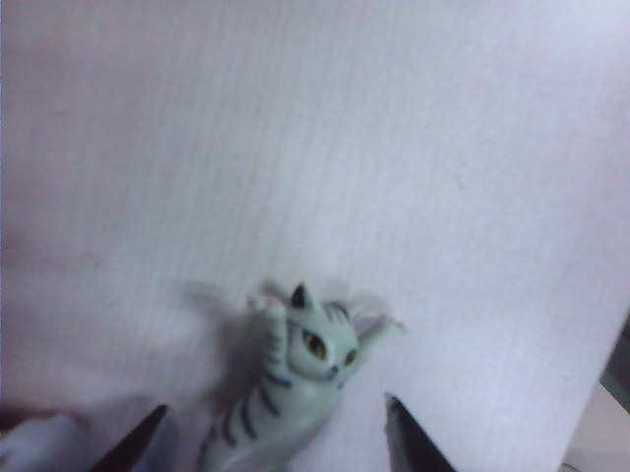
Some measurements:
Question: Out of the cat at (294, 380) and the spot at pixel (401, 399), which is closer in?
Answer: The cat at (294, 380) is the nearer one.

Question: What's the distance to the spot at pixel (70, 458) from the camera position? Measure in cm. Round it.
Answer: 10 centimetres.

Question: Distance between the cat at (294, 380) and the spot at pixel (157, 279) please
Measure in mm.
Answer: I'd say 39 millimetres.

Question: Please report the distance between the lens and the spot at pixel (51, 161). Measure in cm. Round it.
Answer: Its depth is about 9 centimetres.

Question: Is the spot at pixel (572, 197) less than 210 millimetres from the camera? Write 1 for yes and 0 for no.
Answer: 1

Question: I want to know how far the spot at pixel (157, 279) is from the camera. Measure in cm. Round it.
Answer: It's about 10 centimetres away.

